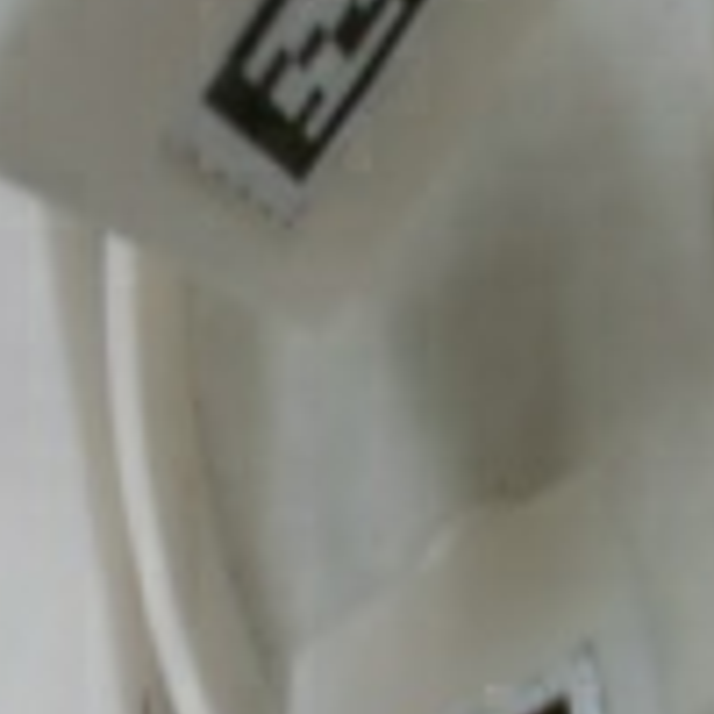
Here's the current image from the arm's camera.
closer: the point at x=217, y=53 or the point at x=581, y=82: the point at x=217, y=53
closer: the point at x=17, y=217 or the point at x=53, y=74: the point at x=53, y=74
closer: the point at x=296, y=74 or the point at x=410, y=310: the point at x=296, y=74
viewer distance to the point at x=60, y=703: 0.126 m
